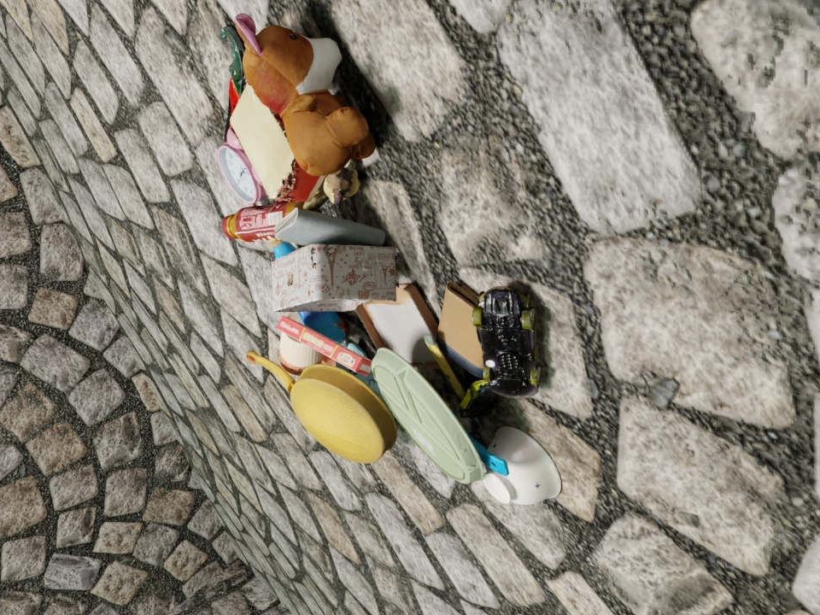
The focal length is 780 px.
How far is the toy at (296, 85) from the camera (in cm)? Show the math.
Opposite edges: (247, 14), (311, 175)
Real size: about 20.5 cm
Size in pixels = sqrt((311 - 247)^2 + (175 - 14)^2) = 173 px
Depth = focal length * real size / size in pixels = 780 * 20.5 / 173 = 92.4 cm
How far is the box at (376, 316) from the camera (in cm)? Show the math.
Opposite edges: (275, 254), (437, 333)
Real size: about 25.9 cm
Size in pixels = sqrt((437 - 275)^2 + (333 - 254)^2) = 180 px
Depth = focal length * real size / size in pixels = 780 * 25.9 / 180 = 112.2 cm
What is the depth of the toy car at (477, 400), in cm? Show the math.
Opposite edges: (463, 397), (500, 397)
Real size: about 5.0 cm
Size in pixels = 500 - 463 = 37 px
Depth = focal length * real size / size in pixels = 780 * 5.0 / 37 = 105.4 cm
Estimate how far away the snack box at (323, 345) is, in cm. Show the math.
Opposite edges: (278, 321), (371, 371)
Real size: about 16.7 cm
Size in pixels = sqrt((371 - 278)^2 + (371 - 321)^2) = 106 px
Depth = focal length * real size / size in pixels = 780 * 16.7 / 106 = 122.9 cm
